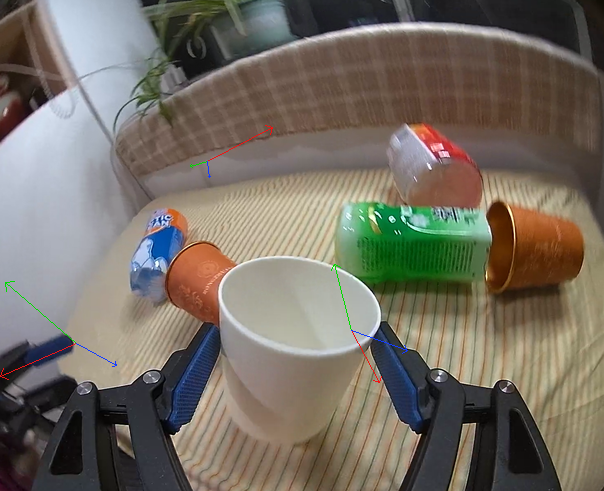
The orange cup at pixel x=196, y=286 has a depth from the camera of 18.4 cm.
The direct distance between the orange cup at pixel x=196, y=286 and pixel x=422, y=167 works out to 20.1 cm.
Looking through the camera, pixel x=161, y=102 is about 33.4 cm away.
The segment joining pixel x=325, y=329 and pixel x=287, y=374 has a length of 5.7 cm.
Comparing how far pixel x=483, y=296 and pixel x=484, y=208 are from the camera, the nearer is pixel x=483, y=296.
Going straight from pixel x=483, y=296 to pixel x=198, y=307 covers 22.6 cm.
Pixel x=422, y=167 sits 17.9 cm from the camera.
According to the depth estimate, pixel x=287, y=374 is 8.5 cm from the camera.
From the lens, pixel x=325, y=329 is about 13.9 cm away.
